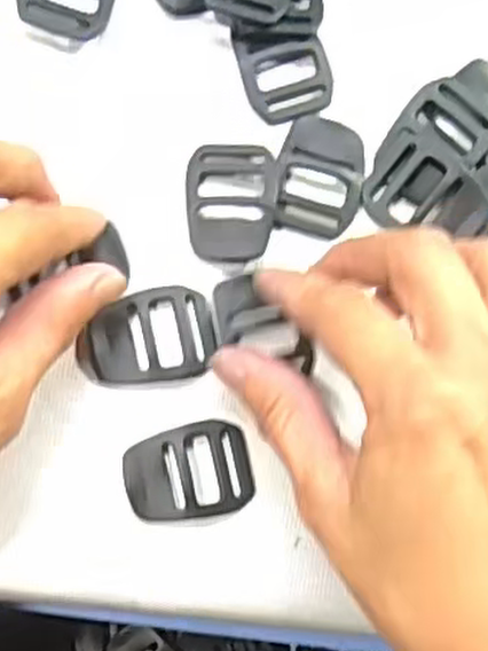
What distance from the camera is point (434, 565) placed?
0.197m

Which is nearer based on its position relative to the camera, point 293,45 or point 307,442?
point 307,442

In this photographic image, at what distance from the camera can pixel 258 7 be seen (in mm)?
284

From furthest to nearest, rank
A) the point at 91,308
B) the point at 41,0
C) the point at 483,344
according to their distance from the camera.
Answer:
the point at 41,0
the point at 91,308
the point at 483,344

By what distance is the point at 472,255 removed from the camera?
23.3 cm

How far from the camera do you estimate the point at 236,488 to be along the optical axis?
0.255m

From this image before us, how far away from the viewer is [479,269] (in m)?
0.232

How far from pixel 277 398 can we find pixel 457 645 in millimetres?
80

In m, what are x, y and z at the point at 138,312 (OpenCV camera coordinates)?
(-0.033, -0.004, 0.260)

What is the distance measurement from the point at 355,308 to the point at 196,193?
0.076 metres

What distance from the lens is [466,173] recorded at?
0.912 ft

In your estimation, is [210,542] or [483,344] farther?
[210,542]

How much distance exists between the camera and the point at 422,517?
0.646 ft

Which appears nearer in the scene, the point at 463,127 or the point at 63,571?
the point at 63,571

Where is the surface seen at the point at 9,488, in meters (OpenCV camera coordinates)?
(-0.071, 0.049, 0.246)

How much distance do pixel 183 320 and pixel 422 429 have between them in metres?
0.093

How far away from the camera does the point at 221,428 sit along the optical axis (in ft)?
0.844

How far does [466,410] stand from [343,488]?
3.9 centimetres

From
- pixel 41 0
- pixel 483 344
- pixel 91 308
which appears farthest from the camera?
pixel 41 0

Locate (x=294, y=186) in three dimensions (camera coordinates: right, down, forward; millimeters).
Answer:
(16, -44, 281)

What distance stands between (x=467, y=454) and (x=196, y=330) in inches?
3.90

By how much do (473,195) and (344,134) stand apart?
0.046 m

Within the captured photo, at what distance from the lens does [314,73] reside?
28.9 centimetres
